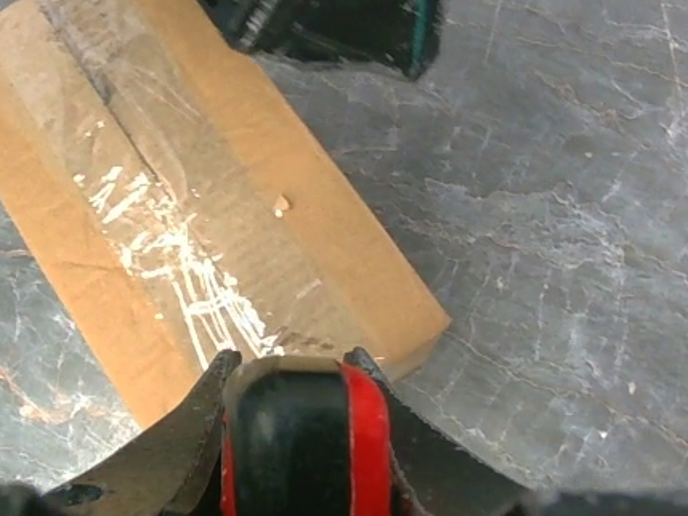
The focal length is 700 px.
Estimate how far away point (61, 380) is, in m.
0.339
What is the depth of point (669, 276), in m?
0.311
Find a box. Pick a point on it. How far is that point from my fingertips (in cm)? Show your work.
Where the fingertips would meet: at (295, 362), depth ≈ 15.0 cm
Box: at (209, 242), depth ≈ 21.4 cm
Ahead = object depth − fingertip depth = 21.4 − 15.0 = 6.4 cm
Right of the fingertips ≈ -2.7 cm
Down from the fingertips ≈ -3.0 cm
Distance = √(ahead² + right² + down²) = √(6.4² + (-2.7)² + (-3.0)²) = 7.6 cm
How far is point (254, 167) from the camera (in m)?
0.217
